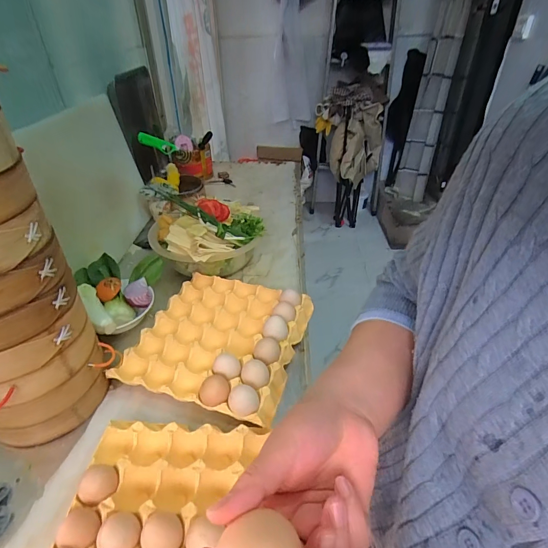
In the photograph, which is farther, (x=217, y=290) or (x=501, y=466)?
(x=217, y=290)

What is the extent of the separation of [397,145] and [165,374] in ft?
6.769

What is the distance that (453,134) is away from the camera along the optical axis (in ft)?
6.132

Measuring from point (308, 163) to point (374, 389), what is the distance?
6.801ft

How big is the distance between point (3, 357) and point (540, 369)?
517mm

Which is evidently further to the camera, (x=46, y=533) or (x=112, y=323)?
(x=112, y=323)

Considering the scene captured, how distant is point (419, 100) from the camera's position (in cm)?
196.3

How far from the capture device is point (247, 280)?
798 mm

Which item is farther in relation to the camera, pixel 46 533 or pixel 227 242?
pixel 227 242

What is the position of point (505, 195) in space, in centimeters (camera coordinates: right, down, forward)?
(13.9, -4.7, 21.4)

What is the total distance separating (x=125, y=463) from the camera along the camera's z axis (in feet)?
1.460

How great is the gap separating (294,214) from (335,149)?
1.316m

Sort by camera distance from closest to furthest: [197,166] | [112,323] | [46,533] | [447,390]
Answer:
[447,390]
[46,533]
[112,323]
[197,166]

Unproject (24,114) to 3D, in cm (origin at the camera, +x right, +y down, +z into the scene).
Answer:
(-58.7, -37.5, 83.4)

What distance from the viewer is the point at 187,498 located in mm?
450

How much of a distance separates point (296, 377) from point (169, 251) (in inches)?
14.69

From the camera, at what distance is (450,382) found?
0.757 feet

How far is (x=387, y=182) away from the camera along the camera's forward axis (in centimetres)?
236.0

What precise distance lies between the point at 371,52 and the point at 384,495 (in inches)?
83.27

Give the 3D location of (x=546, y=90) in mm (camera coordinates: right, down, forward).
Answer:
(156, -105, 204)

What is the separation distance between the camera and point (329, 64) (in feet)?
5.769

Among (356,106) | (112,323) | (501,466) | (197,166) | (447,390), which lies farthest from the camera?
(356,106)

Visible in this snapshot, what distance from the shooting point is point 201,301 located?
71.0 centimetres
